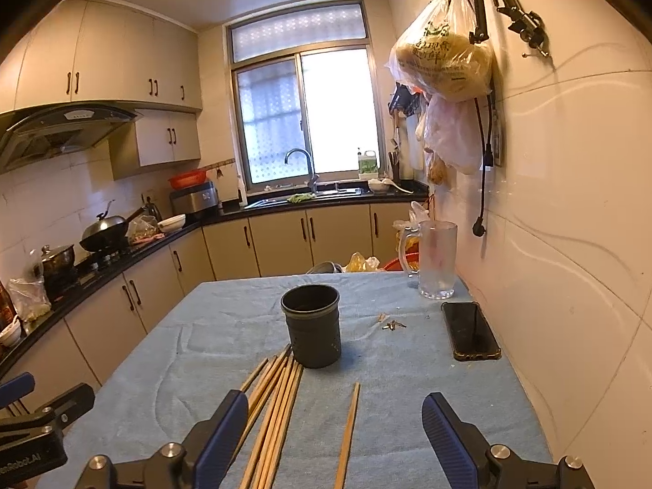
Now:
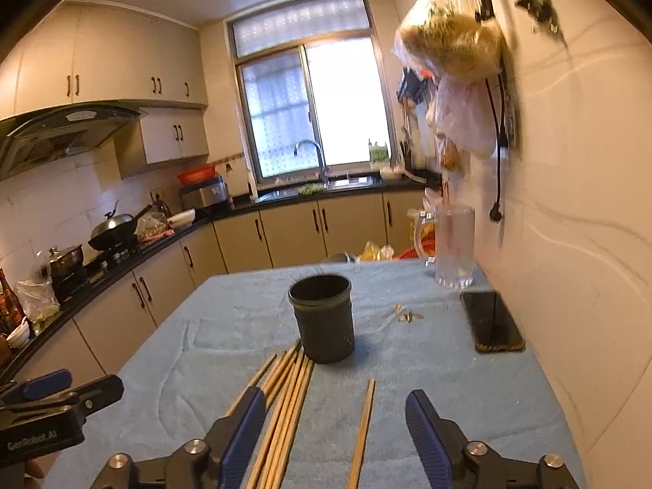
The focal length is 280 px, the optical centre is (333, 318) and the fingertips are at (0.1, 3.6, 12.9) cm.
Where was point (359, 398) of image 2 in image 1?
[346, 401]
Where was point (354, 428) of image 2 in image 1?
[341, 427]
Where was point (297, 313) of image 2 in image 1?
[289, 320]
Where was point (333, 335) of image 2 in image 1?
[322, 342]
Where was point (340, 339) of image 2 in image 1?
[328, 346]
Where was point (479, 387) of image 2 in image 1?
[456, 391]
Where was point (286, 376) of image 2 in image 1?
[277, 379]
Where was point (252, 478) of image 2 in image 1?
[248, 472]
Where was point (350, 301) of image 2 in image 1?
[337, 310]
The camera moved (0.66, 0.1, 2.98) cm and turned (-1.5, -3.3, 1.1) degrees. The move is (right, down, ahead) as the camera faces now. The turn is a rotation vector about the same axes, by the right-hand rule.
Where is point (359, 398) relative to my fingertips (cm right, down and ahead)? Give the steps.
In image 1: (346, 401)
Lens distortion: small
With the camera's turn undone = (346, 401) rotated by (1.5, 3.3, -1.1) degrees = (364, 393)
Disparity in x = 364 − 359 = 5 px, too small to triangulate
Depth by eye ≈ 31.8 cm
Right of the camera ≈ 3.1 cm
Down from the camera ≈ 9.4 cm
From the fingertips = (right, down, depth) − fingertips = (3.1, 9.4, 31.8) − (0.1, 3.6, 12.9) = (3.0, 5.8, 18.9) cm
Between the fingers? no
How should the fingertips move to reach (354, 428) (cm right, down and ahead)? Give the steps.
In image 1: (341, 427)
Lens distortion: small
With the camera's turn undone = (341, 427) rotated by (1.5, 3.3, -1.1) degrees = (359, 419)
Disparity in y = 419 − 428 = -9 px, too small to triangulate
Depth by eye ≈ 28.3 cm
Right of the camera ≈ 2.2 cm
Down from the camera ≈ 11.8 cm
From the fingertips = (right, down, depth) − fingertips = (2.2, 11.8, 28.3) − (0.1, 3.6, 12.9) = (2.1, 8.2, 15.4) cm
Between the fingers? no
